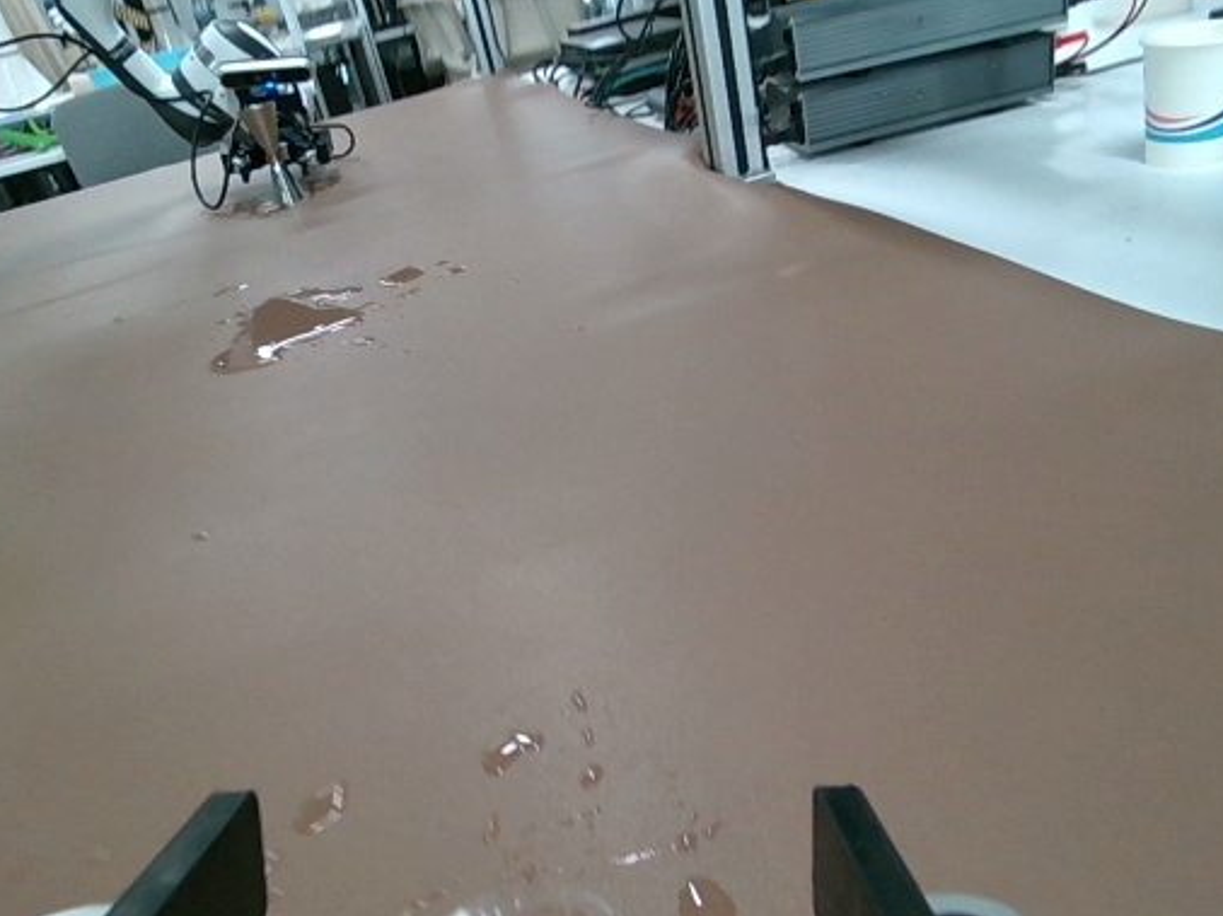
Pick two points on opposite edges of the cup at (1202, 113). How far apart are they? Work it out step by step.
True size ≈ 9.6 cm
Endpoints: (1202, 20), (1202, 165)
Size in pixels = 165 - 20 = 145 px
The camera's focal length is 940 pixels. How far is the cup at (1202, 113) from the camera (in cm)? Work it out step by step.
Depth = focal length × true size / size in pixels = 940 × 9.6 / 145 = 62.2 cm
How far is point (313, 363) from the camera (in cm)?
65.2
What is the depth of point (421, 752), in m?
0.312
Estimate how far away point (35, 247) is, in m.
1.285
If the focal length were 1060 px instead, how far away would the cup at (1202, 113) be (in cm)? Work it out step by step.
Depth = focal length × true size / size in pixels = 1060 × 9.6 / 145 = 70.2 cm
